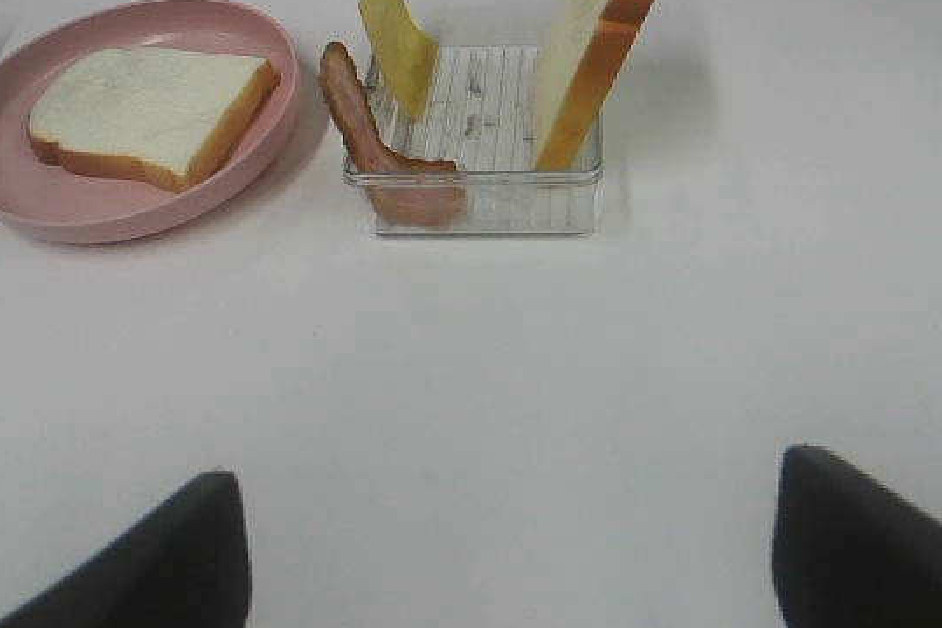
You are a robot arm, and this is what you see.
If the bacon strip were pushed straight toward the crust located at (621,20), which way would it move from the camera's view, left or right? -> right
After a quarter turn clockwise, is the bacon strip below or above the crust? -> above
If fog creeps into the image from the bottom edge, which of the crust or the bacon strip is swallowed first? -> the bacon strip
